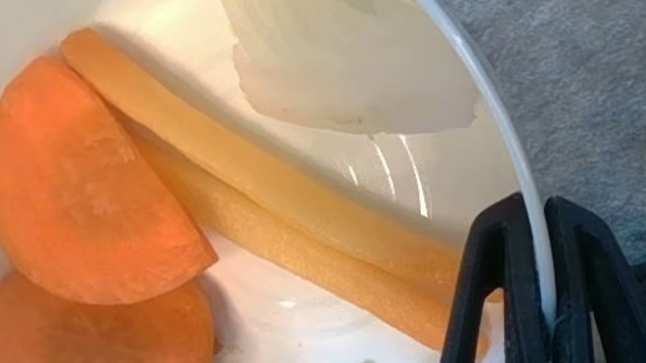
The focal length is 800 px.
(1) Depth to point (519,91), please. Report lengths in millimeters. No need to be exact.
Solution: 746mm.
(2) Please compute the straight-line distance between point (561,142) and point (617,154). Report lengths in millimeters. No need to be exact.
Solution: 56mm.
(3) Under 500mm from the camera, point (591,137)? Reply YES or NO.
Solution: NO.
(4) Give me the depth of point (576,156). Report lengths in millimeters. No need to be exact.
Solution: 764mm.
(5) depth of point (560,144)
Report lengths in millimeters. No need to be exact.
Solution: 767mm.
